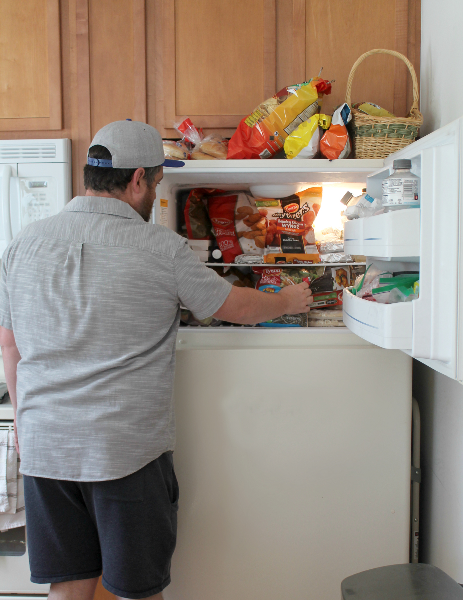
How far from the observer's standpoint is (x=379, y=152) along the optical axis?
132cm

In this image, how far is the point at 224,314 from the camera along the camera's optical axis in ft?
3.70

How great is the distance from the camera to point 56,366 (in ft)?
3.28

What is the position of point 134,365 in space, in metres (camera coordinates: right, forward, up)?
(-0.22, 1.01, -0.15)

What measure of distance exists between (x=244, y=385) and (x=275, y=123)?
31.9 inches

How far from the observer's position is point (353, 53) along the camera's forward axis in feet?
4.86

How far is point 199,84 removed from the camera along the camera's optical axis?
1535 millimetres

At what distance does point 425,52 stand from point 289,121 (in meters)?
0.51

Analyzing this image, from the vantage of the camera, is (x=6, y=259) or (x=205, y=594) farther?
(x=205, y=594)

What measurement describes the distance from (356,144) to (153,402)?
0.97 metres

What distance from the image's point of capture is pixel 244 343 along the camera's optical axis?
1.39 m

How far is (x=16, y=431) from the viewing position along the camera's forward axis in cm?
116

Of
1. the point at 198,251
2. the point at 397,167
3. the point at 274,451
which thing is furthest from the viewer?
the point at 198,251

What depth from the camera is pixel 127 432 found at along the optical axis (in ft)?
3.29

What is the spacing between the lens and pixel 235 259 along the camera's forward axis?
5.08 feet

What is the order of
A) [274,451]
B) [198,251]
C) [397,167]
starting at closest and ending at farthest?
[397,167] < [274,451] < [198,251]

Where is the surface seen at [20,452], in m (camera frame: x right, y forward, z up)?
(-0.50, 1.05, -0.36)

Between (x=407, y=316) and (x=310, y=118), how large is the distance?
0.75 meters

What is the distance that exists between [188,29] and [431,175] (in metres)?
1.10

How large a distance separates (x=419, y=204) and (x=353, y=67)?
647 mm

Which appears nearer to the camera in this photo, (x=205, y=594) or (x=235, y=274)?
(x=205, y=594)

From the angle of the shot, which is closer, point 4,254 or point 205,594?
point 4,254

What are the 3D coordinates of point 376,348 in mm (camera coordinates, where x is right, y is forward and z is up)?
(435, 1323, -144)
